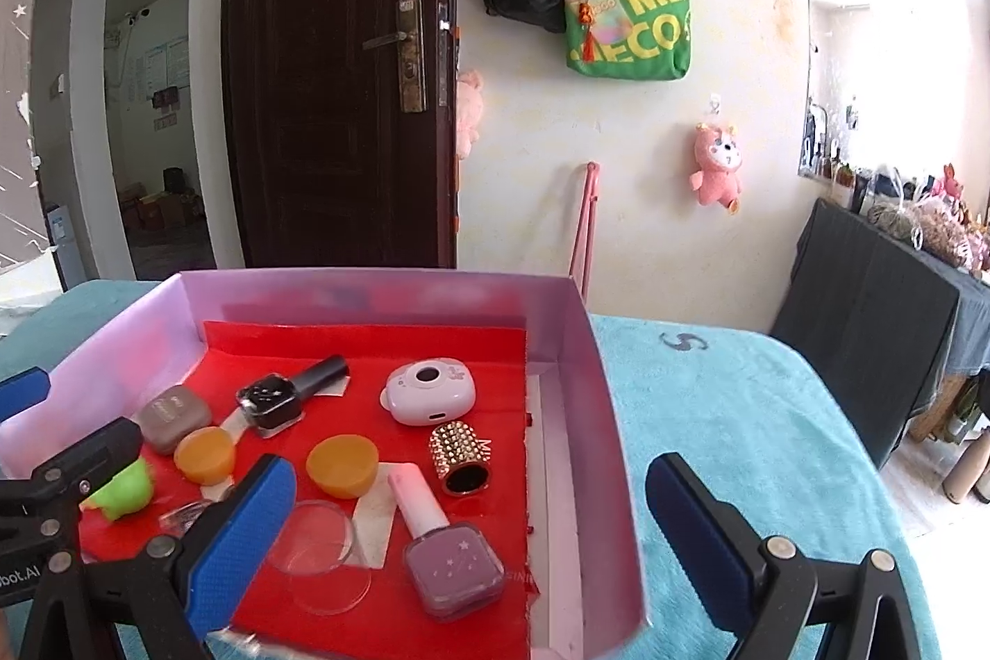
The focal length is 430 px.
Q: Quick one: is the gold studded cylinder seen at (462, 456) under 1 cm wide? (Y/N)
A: N
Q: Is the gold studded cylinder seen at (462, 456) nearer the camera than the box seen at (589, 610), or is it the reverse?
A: box
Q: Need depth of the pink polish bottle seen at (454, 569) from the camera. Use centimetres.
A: 14.6
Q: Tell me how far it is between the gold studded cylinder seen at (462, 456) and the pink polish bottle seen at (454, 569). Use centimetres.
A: 5.7
